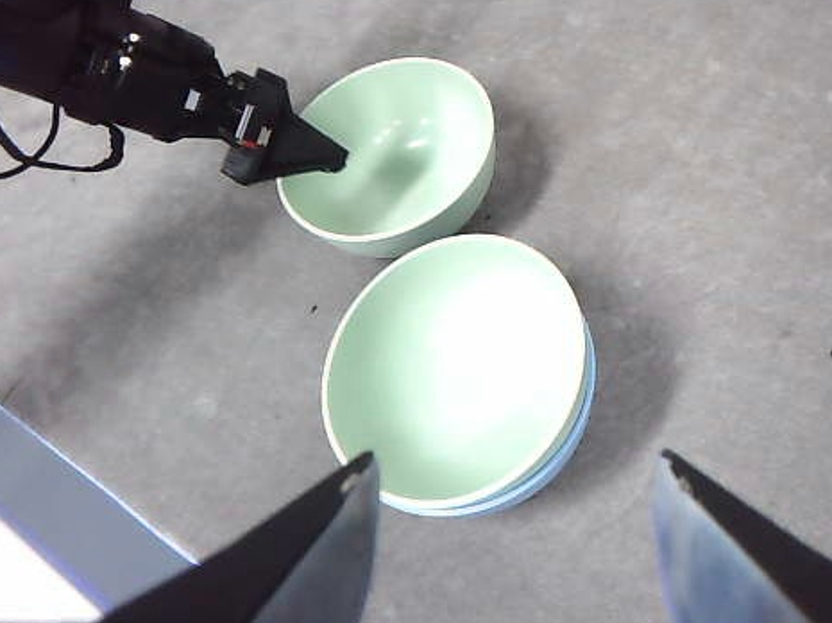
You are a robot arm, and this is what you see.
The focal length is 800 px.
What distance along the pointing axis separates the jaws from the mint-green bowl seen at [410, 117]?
It's 41.7 cm.
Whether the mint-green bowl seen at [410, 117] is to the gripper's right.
No
